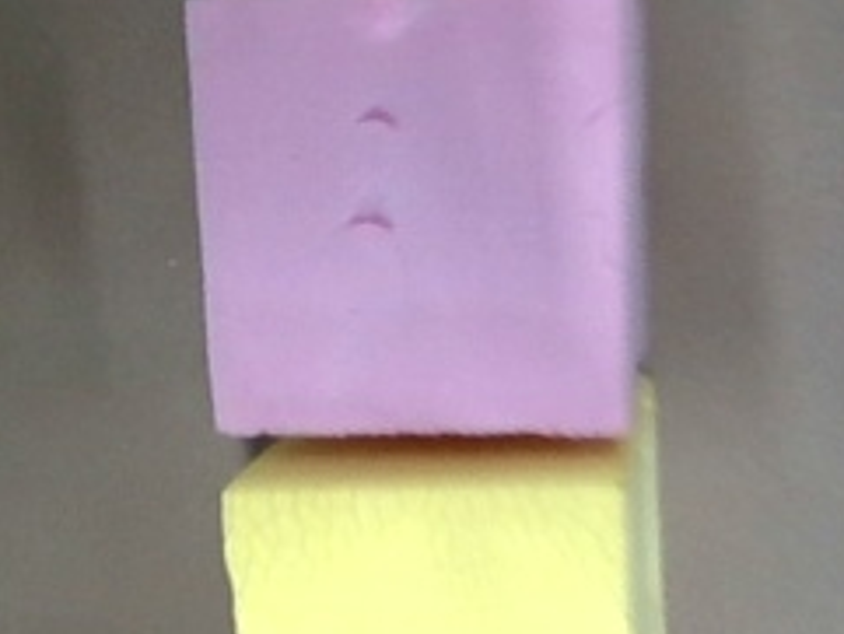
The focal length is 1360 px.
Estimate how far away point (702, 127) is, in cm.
23.4
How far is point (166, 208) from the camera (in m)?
0.252
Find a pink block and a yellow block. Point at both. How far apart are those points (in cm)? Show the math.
Pink block: pixel (418, 155), depth ≈ 17.9 cm
Yellow block: pixel (450, 597), depth ≈ 18.9 cm
Difference across the image ≈ 6.0 cm
Depth difference = 18.9 − 17.9 = 1.0 cm
Total distance = √(difference across the image² + depth difference²) = √(6.0² + 1.0²) = 6.1 cm
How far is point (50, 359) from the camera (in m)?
0.261
